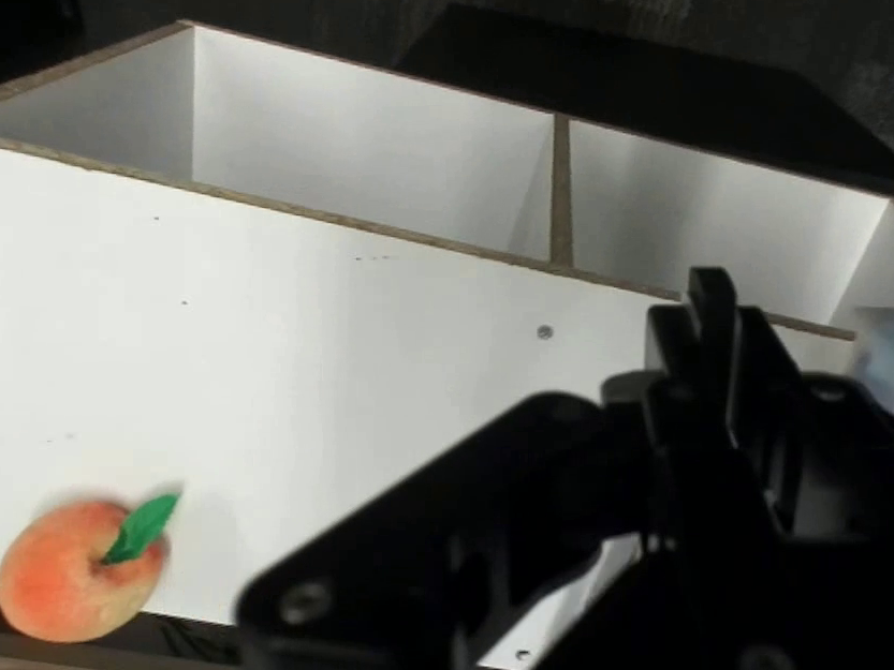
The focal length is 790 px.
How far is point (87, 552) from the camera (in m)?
0.410
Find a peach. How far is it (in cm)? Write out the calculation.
Position in the image: (69, 597)
Opposite edges: (27, 528), (127, 621)
Size in pixels = sqrt((127 - 27)**2 + (621 - 528)**2) = 137 px
Real size ~ 7.0 cm
Distance = focal length * real size / size in pixels = 790 * 7.0 / 137 = 40.4 cm
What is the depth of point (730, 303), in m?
0.158
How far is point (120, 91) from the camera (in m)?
0.512
